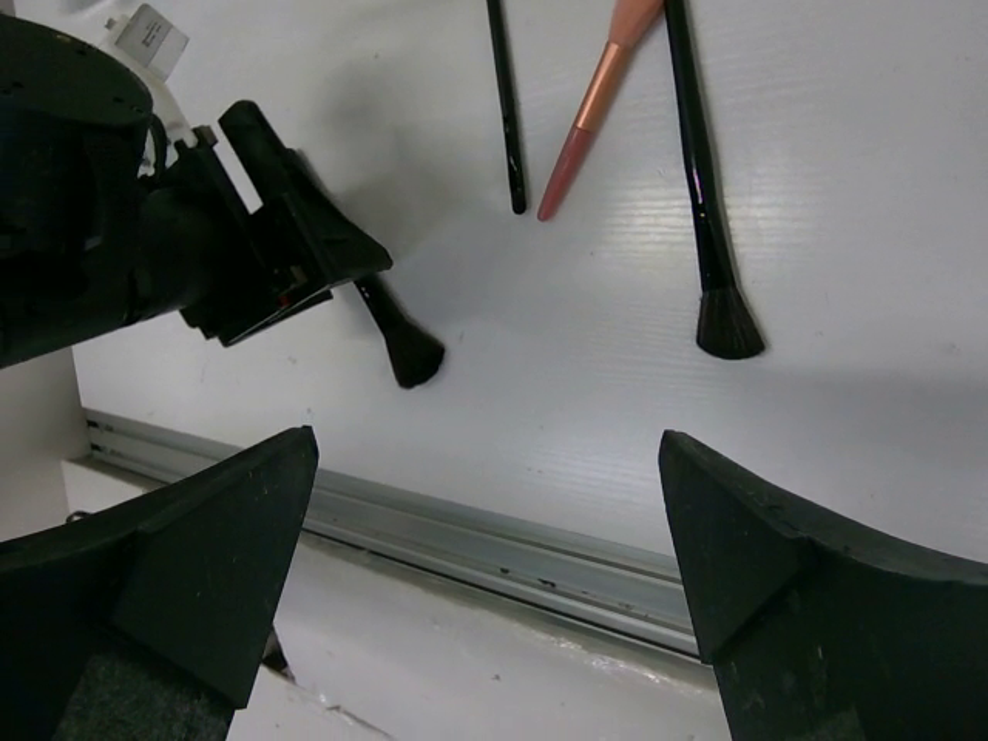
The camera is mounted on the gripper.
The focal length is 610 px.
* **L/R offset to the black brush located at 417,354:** Left 0.051 m
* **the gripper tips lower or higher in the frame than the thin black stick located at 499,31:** Lower
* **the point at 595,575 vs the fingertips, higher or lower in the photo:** Lower
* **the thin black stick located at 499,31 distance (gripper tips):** 0.253 m
